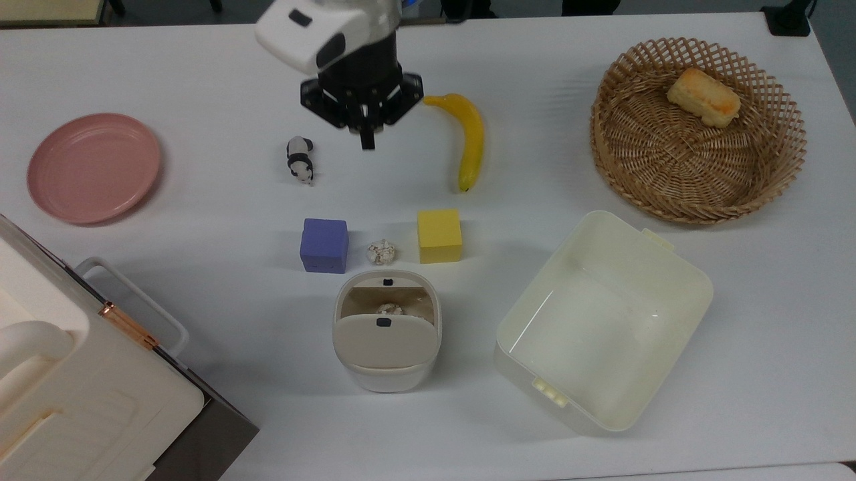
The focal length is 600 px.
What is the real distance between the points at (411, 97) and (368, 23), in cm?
12.9
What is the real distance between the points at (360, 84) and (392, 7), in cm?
8.3
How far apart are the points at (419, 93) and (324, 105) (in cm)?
9.9
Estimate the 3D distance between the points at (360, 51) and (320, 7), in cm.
5.7
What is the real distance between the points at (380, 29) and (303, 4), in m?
0.066
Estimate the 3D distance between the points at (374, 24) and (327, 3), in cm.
4.3
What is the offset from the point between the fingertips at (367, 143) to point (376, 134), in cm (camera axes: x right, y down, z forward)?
1.2, -0.6, -2.2
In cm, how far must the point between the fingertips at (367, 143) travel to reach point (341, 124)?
5.8
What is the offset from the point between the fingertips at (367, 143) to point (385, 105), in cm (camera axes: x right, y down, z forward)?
2.4, -3.3, -4.3
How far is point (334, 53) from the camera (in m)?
0.487
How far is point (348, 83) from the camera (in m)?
0.552
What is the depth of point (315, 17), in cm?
47.2
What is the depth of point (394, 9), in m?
0.499
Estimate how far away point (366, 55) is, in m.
0.525
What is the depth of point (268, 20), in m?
0.480
